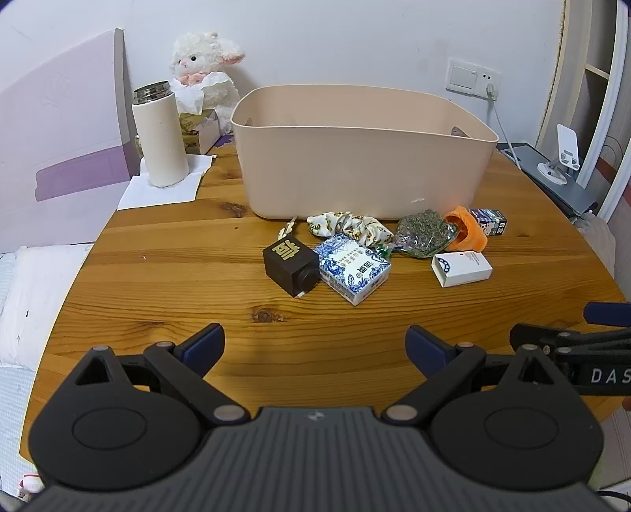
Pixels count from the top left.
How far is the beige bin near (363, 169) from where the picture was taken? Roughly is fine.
11 in

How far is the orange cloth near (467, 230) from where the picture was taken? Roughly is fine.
11 in

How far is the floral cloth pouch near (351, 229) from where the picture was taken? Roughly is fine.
11 in

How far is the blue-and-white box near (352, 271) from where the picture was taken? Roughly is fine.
10 in

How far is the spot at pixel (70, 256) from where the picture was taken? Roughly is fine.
25 in

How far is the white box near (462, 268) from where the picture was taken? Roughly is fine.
10 in

